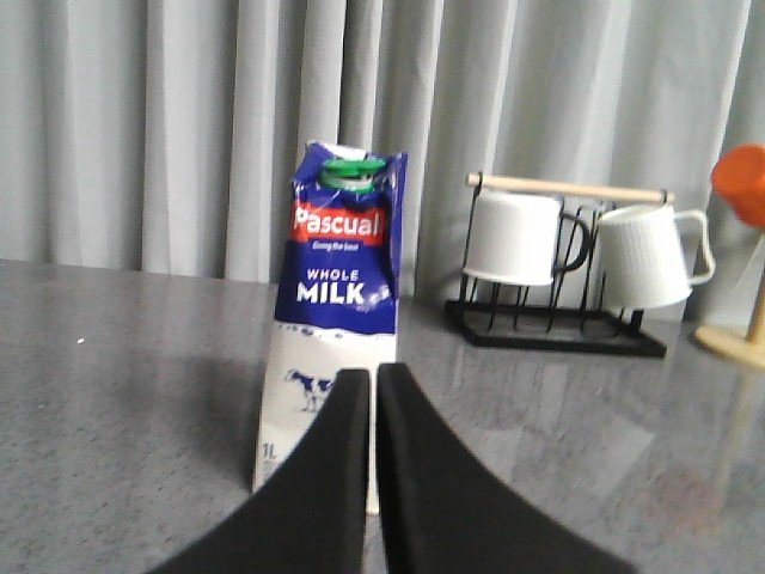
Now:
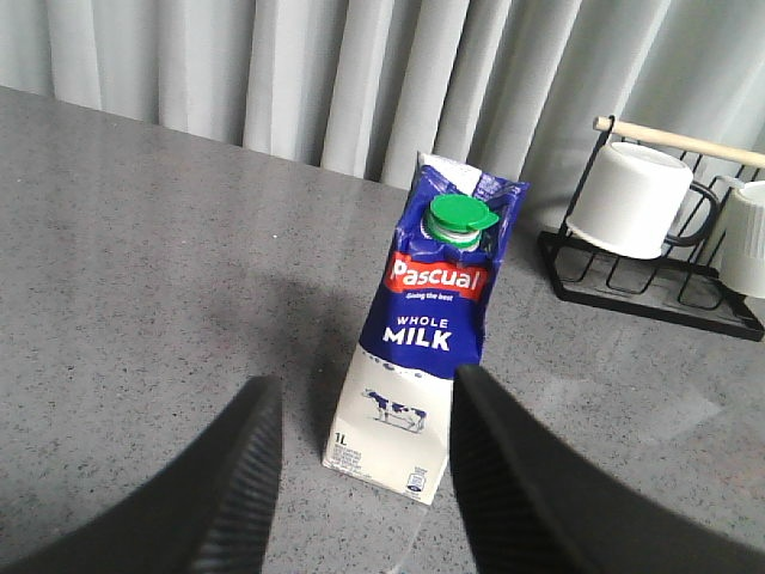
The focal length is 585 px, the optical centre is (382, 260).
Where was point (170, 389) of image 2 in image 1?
[68, 454]
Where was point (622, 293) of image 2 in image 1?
[530, 334]
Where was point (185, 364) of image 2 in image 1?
[86, 433]
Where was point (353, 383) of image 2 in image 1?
[274, 369]
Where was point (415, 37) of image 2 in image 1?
[298, 144]
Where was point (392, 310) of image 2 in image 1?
[301, 262]
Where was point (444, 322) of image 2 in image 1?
[355, 273]
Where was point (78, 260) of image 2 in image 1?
out of view
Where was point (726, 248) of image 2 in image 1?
[609, 274]
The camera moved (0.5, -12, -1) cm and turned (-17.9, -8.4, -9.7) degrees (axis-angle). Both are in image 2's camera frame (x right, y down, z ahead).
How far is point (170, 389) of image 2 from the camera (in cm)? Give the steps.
Match in image 1: (68, 454)
Lens distortion: small
Corrected for the turn = (68, 454) rotated by (17.9, 8.4, 9.7) degrees = (170, 217)
Parallax in y = 217 - 389 = -172 px
Pixels from centre = 217 - 260 = -43 px
Depth = (focal length * move down - pixels from centre * move ahead) / parallax = (585 * (-12) - (-43) * (-1)) / (-172) = (-7020 - 43) / (-172) = -7063 / (-172) = 41.1 cm
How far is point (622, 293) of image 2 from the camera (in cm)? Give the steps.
Match in image 1: (530, 334)
Lens distortion: small
Corrected for the turn = (530, 334) rotated by (17.9, 8.4, 9.7) degrees = (627, 182)
Parallax in y = 182 - 293 = -111 px
Pixels from centre = 182 - 260 = -78 px
Depth = (focal length * move down - pixels from centre * move ahead) / parallax = (585 * (-12) - (-78) * (-1)) / (-111) = (-7020 - 78) / (-111) = -7098 / (-111) = 63.9 cm
